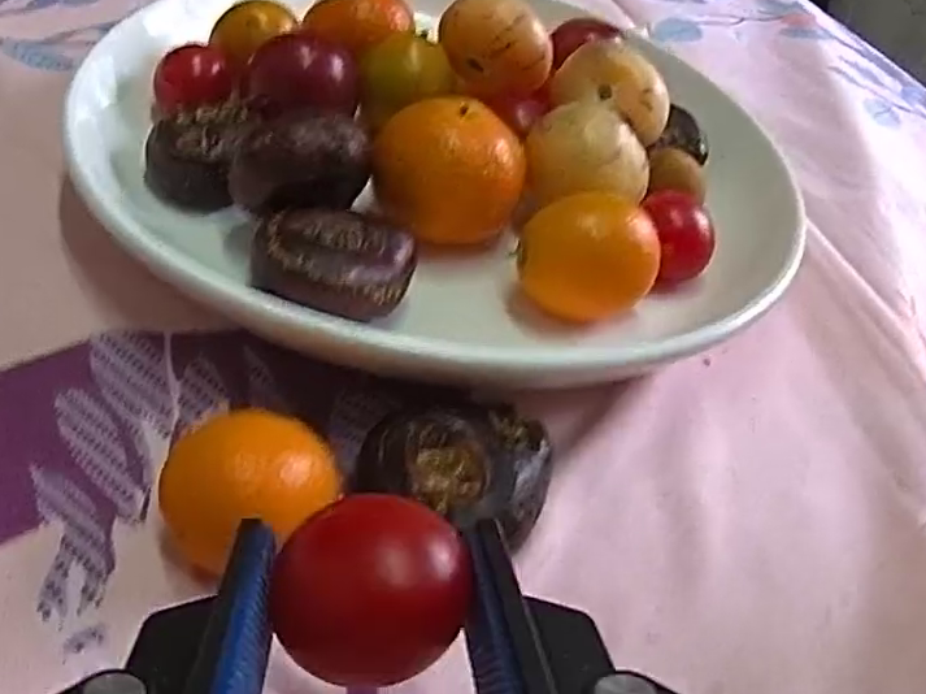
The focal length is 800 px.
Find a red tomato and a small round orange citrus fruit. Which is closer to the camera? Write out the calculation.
Red tomato: pixel (373, 580), depth ≈ 10.4 cm
Small round orange citrus fruit: pixel (250, 463), depth ≈ 15.6 cm
Compare the depths: 10.4 < 15.6
Answer: red tomato
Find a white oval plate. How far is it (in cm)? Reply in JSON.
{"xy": [481, 304], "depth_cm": 22.8}
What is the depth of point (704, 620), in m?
0.170
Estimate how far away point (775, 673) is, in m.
0.159
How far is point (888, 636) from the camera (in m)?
0.164
